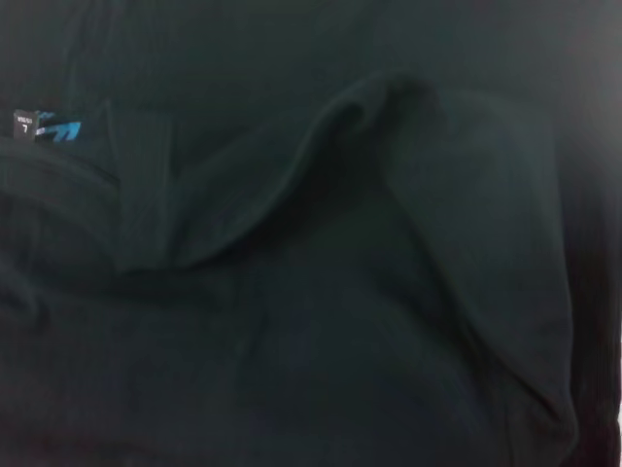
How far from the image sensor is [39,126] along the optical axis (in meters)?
0.315

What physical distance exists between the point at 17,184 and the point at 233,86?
0.121 metres

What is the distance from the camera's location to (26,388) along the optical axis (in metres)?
0.263

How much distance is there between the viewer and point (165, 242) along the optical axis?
269 mm

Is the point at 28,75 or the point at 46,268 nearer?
the point at 46,268

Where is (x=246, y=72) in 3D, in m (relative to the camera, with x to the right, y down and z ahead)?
(-0.035, -0.082, 0.298)

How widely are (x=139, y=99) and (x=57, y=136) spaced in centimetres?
4.7

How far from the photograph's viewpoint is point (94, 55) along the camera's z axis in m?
0.327

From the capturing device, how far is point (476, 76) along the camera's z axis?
0.259 meters

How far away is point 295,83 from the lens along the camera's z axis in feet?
0.955

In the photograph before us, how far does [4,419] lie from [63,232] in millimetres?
88

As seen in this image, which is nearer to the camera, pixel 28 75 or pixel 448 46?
pixel 448 46

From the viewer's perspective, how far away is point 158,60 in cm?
31.3

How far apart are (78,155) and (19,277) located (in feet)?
0.219

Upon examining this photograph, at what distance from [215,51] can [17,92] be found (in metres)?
0.117

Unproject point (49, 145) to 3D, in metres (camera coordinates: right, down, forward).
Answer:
(-0.139, -0.047, 0.308)

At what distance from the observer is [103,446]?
0.803 feet

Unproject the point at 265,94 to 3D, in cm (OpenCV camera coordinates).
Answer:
(-2.5, -7.0, 29.3)

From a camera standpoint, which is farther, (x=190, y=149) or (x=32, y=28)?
(x=32, y=28)

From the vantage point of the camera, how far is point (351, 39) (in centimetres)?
29.1

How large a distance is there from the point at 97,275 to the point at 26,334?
40 millimetres
